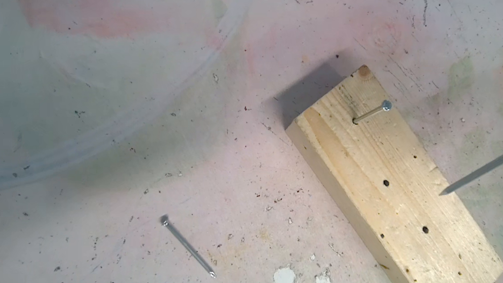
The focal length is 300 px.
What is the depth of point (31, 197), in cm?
22.6
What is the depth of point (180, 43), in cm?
26.0
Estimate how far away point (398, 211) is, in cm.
24.0
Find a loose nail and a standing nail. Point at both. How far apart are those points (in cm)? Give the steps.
Loose nail: at (187, 246), depth ≈ 24.1 cm
Standing nail: at (372, 111), depth ≈ 24.0 cm
Difference in the image plane ≈ 17.9 cm
Depth difference = 24.1 - 24.0 = 0.1 cm
Straight-line distance = √(difference in the image plane² + depth difference²) = √(17.9² + 0.1²) = 17.9 cm
